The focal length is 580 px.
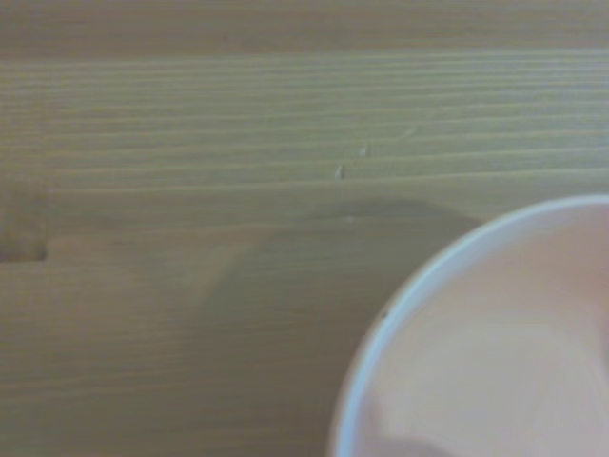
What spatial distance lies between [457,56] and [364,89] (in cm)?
3.3

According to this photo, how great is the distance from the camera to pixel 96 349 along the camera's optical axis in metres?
0.159

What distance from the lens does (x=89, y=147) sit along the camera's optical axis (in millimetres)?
168

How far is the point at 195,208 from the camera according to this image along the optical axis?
0.168 meters

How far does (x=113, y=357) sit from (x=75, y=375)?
0.011 m

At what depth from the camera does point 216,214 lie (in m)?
0.169

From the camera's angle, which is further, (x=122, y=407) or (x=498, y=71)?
(x=498, y=71)

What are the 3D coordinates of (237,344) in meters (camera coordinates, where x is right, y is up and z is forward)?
(-0.018, -0.032, 0.163)

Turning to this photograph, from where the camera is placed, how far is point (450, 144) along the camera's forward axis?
0.596 feet

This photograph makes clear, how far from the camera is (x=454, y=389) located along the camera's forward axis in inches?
6.61

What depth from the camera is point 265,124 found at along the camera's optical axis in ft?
0.575

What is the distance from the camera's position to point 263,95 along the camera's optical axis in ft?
0.580

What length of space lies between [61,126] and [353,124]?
0.085m

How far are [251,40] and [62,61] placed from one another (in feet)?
0.181

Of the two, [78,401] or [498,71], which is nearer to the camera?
[78,401]

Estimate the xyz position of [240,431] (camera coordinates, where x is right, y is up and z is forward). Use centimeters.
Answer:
(-1.7, -5.4, 16.0)

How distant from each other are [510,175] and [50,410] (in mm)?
148

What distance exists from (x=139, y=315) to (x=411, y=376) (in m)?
0.078

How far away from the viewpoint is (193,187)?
0.169 meters

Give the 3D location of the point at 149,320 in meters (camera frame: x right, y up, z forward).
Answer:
(-0.042, -0.025, 0.162)

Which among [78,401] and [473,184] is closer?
[78,401]
